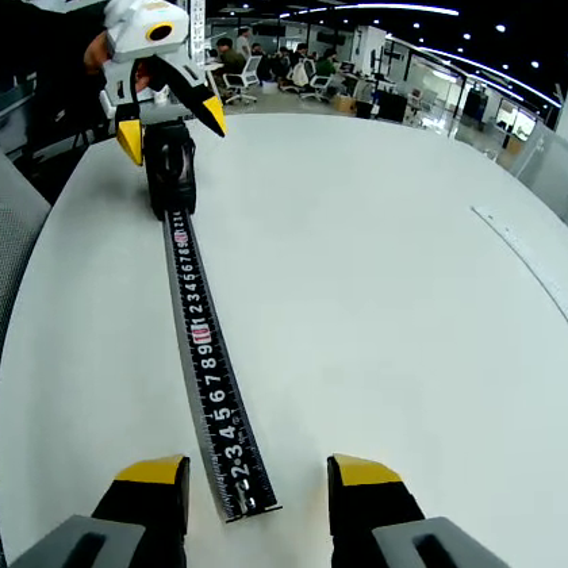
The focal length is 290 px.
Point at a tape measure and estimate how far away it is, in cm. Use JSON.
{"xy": [241, 484], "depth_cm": 11.4}
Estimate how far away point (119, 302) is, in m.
0.20
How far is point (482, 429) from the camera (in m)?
0.14
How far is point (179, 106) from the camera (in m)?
0.79
